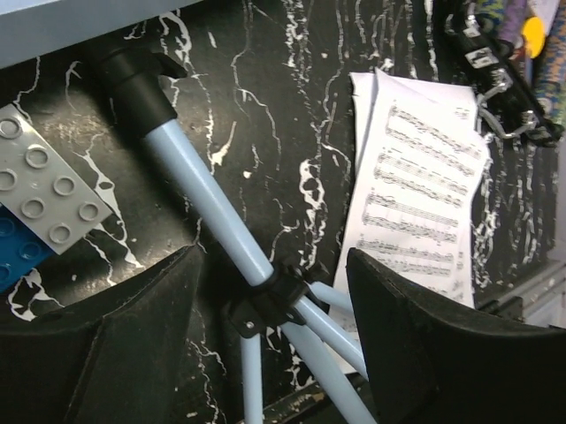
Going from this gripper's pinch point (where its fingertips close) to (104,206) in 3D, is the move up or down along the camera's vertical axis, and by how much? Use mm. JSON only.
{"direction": "up", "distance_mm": 23}

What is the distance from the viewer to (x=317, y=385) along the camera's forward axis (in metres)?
0.324

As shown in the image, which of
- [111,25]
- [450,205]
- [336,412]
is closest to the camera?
[111,25]

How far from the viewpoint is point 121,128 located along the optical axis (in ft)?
0.685

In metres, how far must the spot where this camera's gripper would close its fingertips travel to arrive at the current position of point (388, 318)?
0.064

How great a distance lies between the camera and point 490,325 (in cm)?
6.6

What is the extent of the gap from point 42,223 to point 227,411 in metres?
0.198

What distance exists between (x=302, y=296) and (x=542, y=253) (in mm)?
599

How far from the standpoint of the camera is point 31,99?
0.600 feet

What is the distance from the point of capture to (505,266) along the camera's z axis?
522 mm

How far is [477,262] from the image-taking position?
1.544ft

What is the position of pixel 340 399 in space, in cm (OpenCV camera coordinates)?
(4.6, 13.5, 25.1)

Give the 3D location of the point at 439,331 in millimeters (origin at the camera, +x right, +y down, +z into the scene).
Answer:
(32, 23, 67)

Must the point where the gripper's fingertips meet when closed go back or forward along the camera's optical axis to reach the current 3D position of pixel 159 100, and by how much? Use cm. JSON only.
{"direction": "forward", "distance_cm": 3.1}

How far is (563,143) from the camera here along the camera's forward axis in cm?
60.7

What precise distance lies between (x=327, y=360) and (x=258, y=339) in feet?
0.169

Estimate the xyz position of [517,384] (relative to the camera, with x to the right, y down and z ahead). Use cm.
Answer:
(3.6, 2.5, 5.0)

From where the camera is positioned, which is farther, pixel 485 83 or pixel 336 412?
pixel 485 83

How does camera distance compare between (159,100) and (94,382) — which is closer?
(94,382)

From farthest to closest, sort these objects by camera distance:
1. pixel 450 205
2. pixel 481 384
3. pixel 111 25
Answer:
pixel 450 205 > pixel 111 25 > pixel 481 384

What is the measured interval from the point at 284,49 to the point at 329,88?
53 millimetres

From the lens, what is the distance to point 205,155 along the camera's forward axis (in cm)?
24.1

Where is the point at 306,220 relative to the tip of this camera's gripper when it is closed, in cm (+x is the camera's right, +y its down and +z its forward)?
(2.7, -1.3, 14.6)

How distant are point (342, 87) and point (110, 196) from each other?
21.3 centimetres

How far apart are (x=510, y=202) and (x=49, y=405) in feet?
1.974

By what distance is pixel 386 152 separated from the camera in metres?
0.331
